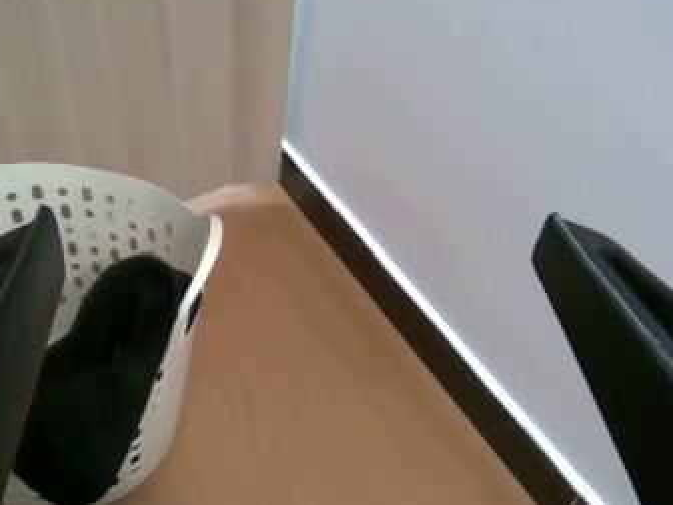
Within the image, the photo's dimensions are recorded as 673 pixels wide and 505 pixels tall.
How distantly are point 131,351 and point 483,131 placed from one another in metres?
0.507

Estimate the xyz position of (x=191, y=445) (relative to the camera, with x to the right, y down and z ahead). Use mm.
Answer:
(-210, 280, 926)

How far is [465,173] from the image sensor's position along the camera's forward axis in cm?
89.4

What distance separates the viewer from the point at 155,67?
3.464ft

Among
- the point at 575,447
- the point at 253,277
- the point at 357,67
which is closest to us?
the point at 575,447

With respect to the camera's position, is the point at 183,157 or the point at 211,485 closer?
the point at 211,485

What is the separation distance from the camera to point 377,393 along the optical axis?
3.409 feet

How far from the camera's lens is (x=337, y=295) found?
46.39 inches

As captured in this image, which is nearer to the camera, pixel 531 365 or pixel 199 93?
pixel 531 365

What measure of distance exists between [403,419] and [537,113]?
49.3 cm

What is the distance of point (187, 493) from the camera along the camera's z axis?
87.3cm

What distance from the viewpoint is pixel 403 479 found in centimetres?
93.9

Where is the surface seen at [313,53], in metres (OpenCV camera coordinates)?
(-0.041, -0.341, 1.134)

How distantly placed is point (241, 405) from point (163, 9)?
2.042 ft

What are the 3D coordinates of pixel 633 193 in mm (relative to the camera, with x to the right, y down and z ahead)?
(291, -58, 689)

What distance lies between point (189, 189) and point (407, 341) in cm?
51.5

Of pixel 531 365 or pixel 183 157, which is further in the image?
pixel 183 157

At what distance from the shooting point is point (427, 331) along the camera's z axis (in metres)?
1.058

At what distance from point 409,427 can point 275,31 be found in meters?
0.683

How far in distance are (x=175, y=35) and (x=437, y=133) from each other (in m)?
0.451

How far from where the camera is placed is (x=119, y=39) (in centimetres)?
99.1

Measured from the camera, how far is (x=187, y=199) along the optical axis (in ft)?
4.223

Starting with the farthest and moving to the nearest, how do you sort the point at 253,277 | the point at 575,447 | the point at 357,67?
the point at 253,277
the point at 357,67
the point at 575,447
